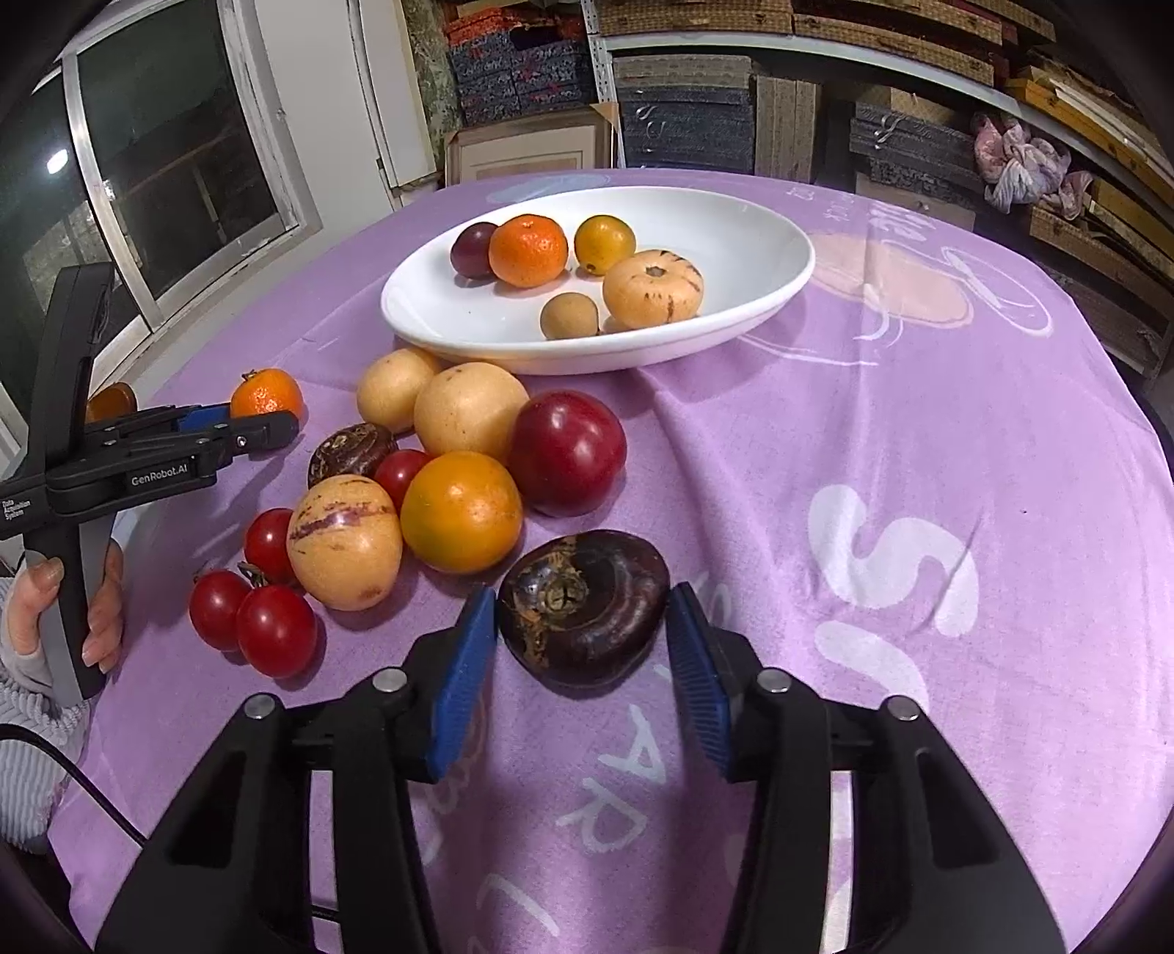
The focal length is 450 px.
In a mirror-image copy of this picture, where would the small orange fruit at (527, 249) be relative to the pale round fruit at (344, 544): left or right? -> left
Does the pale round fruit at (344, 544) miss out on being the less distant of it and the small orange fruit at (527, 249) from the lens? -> no
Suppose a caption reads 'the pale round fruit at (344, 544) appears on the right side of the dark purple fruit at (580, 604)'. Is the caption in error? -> yes
